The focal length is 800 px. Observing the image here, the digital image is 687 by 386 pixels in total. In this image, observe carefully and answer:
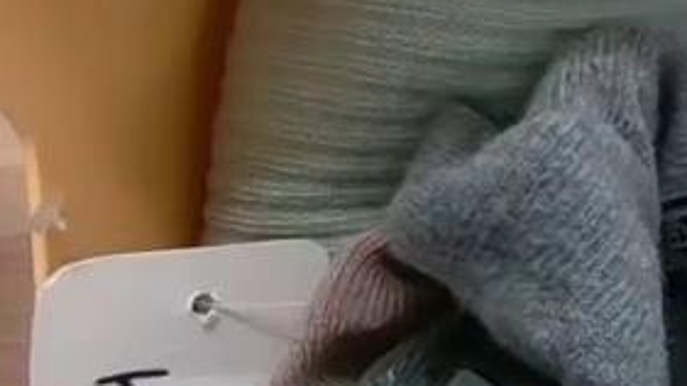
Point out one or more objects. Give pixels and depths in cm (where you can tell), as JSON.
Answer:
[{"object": "ribbed grey-green sock", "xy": [458, 6], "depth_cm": 11.4}, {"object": "grey sock", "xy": [568, 203], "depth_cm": 7.9}, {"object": "paper tag", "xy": [150, 362]}]

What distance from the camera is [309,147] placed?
0.121 metres

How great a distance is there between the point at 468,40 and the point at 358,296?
43mm

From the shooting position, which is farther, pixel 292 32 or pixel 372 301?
pixel 292 32

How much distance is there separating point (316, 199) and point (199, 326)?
0.024m

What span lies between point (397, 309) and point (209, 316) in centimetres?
3.5

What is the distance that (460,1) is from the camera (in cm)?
11.4

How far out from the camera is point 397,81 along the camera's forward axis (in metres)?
0.116

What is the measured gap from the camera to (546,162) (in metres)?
0.081

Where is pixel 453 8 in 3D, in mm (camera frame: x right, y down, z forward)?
(16, -27, 114)

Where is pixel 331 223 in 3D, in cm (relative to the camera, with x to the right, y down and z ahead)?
(-0.1, 0.4, 12.0)

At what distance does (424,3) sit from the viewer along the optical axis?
115mm

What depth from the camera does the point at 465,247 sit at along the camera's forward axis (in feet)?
0.272

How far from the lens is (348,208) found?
0.119m

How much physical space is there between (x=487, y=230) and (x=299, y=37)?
2.05 inches

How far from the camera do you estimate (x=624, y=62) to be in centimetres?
9.6

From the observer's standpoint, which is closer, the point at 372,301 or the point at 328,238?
the point at 372,301
